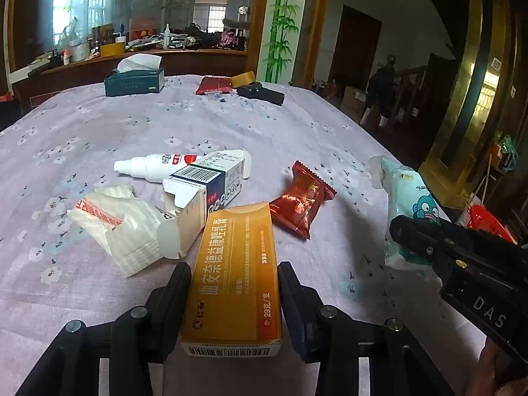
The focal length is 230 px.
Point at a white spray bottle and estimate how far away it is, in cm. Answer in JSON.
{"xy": [152, 165], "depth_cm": 21.8}
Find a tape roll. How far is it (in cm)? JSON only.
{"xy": [243, 78], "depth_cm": 54.0}
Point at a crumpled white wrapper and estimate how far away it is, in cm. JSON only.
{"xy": [116, 227], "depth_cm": 13.8}
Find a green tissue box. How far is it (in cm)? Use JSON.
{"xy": [135, 80], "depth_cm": 45.8}
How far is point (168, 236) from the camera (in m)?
0.135
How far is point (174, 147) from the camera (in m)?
0.292
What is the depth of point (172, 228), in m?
0.133
